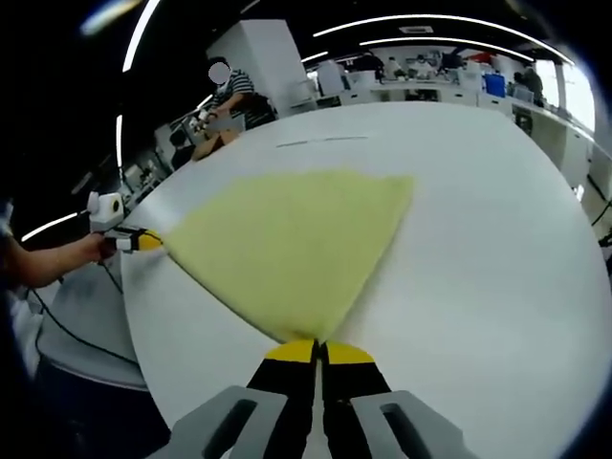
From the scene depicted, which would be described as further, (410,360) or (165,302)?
(165,302)

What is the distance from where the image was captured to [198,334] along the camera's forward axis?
6.35 inches

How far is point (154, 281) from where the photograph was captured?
0.256 meters

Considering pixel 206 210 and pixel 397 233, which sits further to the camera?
pixel 206 210

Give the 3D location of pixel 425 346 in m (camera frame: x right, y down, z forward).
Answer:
(0.067, 0.062, 0.101)

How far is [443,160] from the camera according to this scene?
24.0 centimetres

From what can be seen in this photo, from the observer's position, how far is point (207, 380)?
12.5cm

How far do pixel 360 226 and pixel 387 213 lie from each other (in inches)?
1.19

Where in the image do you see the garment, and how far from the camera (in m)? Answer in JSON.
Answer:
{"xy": [291, 245], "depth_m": 0.194}

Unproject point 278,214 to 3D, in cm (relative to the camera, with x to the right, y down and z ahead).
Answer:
(-4.6, -3.8, 24.2)

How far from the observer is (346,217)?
0.197 meters

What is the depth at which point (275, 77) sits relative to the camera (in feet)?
7.042

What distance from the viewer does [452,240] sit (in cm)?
14.2

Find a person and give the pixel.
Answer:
[233, 92]

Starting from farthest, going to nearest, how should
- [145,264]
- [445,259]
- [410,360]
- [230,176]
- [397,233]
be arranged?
[230,176] > [145,264] > [397,233] > [445,259] > [410,360]

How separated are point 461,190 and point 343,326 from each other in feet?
0.632

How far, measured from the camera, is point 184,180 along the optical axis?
775 mm

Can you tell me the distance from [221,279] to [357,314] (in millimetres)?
143

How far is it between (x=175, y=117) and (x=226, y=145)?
4.575m
